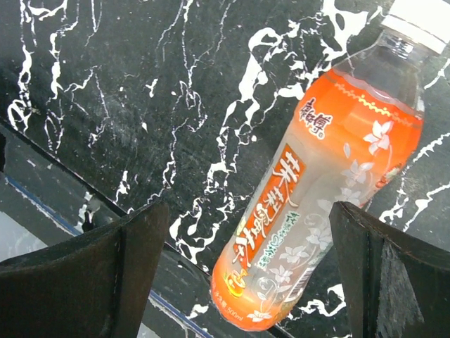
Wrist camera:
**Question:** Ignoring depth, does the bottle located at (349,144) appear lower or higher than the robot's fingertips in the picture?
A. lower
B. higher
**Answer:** B

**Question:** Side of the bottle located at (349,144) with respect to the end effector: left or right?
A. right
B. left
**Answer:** A

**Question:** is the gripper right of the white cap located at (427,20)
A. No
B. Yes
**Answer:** A

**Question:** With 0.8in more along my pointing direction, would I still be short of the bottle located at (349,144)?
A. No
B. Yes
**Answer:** A

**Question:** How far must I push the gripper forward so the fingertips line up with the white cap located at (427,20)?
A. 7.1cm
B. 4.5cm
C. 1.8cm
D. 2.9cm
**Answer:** B

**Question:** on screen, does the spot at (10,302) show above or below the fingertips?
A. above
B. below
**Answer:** B

